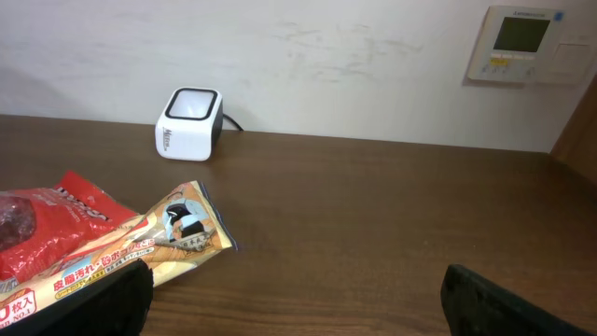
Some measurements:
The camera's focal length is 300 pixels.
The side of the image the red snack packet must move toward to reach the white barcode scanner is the right.
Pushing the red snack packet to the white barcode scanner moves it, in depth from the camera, farther
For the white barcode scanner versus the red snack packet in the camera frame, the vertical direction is up.
